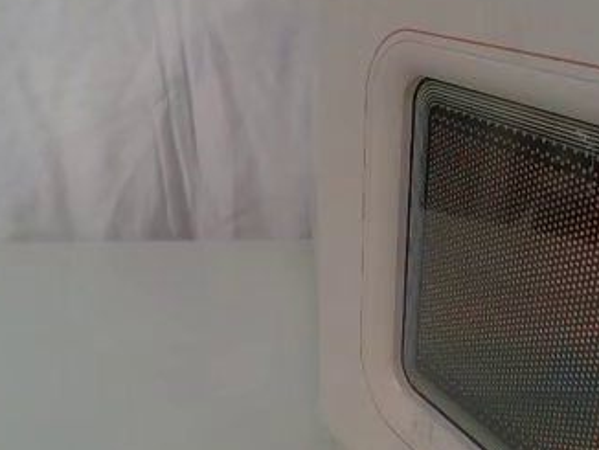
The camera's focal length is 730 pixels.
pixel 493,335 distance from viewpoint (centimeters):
24.5
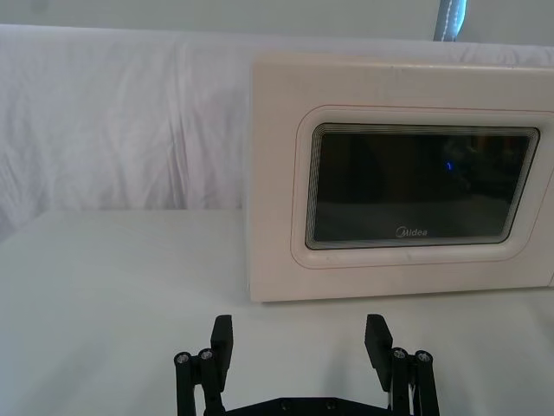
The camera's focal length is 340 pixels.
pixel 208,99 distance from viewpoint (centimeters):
63.3
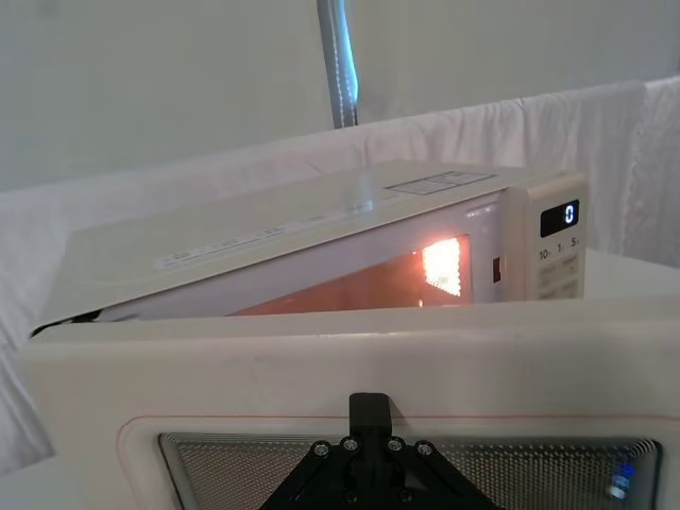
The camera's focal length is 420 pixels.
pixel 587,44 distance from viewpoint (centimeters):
117.6
